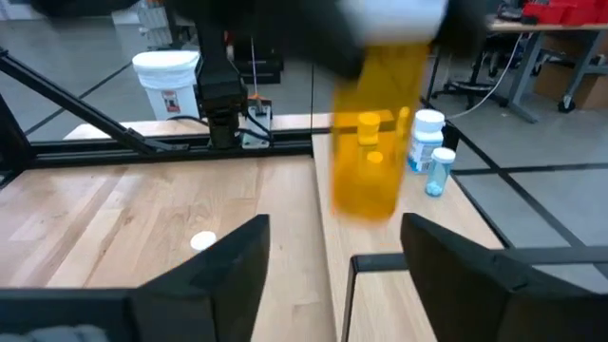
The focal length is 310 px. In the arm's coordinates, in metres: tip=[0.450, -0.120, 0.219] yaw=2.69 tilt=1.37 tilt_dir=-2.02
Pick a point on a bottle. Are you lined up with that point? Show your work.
Bottle: at (374, 133)
Spot straight below the gripper: (335, 224)
Gap right in the picture ≈ 0.009 m
Gap up in the picture ≈ -0.007 m (as if seen from straight overhead; perspective puts the point's pixel above the landing spot)
Picture right, in the arm's axes = (cos(yaw), sin(yaw)) = (cos(2.69), sin(2.69)) = (-0.900, 0.436)
Picture up, in the arm's axes = (-sin(yaw), cos(yaw)) = (-0.436, -0.900)
Move = gap right · picture right + gap up · picture up = 0.009 · (-0.900, 0.436) + (-0.007) · (-0.436, -0.900) = (-0.005, 0.010) m
New position = tip + move = (0.450, -0.120) + (-0.005, 0.010) = (0.445, -0.110) m
Length of the move = √((-0.005)² + 0.010²) = 0.011 m
Lined up (within 0.02 m)? 0.011 < 0.02, so yes
